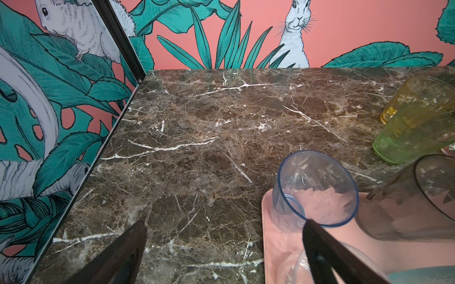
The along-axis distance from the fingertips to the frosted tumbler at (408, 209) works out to 7 centimeters.
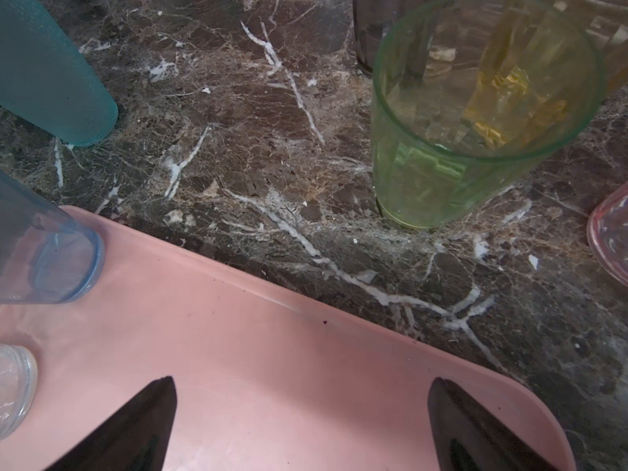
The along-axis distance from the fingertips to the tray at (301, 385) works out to 5 centimeters.
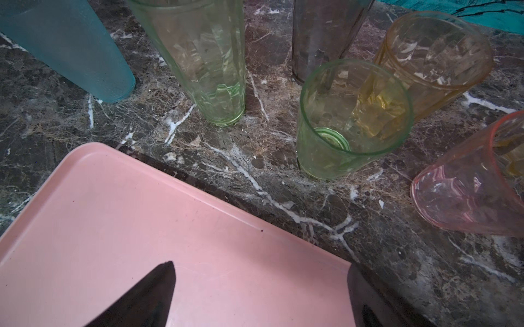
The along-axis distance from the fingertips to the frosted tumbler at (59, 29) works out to 15 centimeters.
